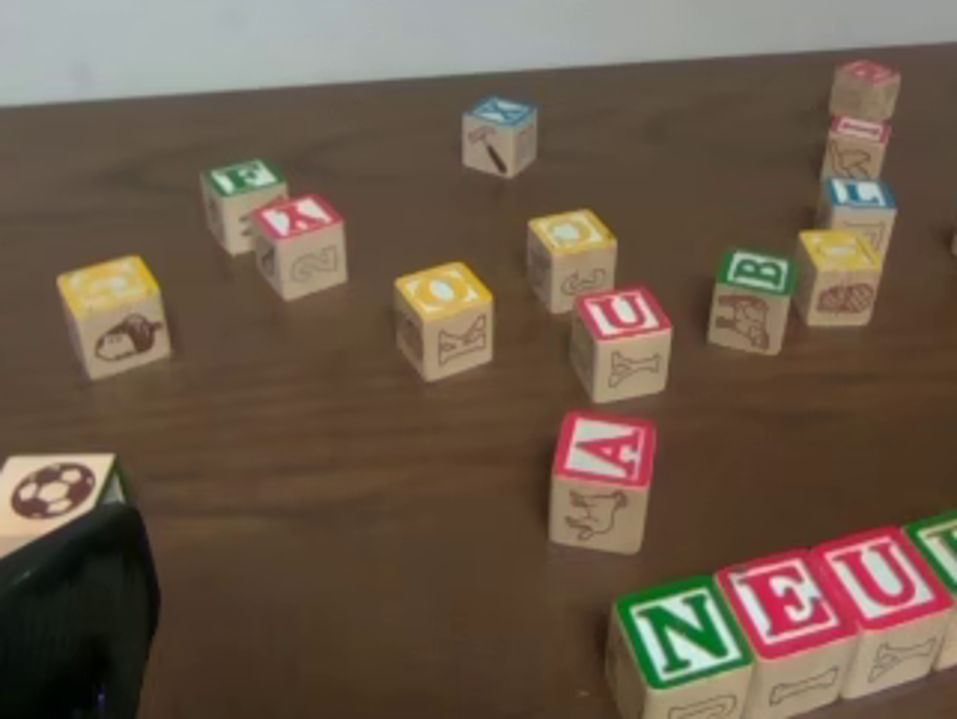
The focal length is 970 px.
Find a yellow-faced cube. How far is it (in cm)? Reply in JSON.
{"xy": [445, 302], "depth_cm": 36.5}
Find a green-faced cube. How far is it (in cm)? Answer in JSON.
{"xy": [245, 186], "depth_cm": 42.8}
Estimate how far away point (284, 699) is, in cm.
25.8
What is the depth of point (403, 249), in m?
0.451
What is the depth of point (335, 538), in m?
0.305
